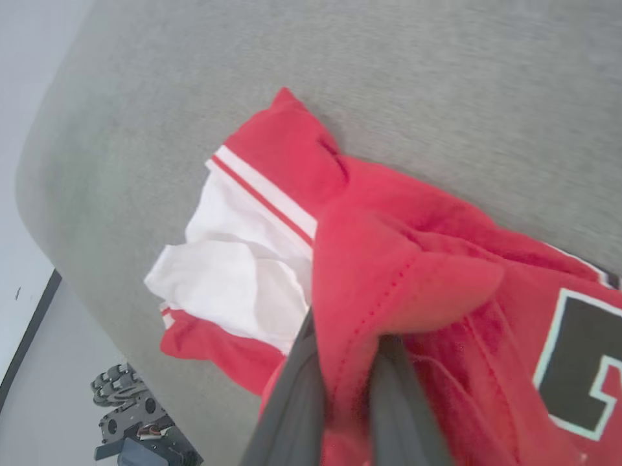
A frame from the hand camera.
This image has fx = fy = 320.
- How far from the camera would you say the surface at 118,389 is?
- around 52.2 cm
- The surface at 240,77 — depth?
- around 24.6 cm
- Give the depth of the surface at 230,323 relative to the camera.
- around 16.4 cm
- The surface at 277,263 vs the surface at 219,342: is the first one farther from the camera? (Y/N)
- N
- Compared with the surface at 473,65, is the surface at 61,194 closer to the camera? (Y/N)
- N
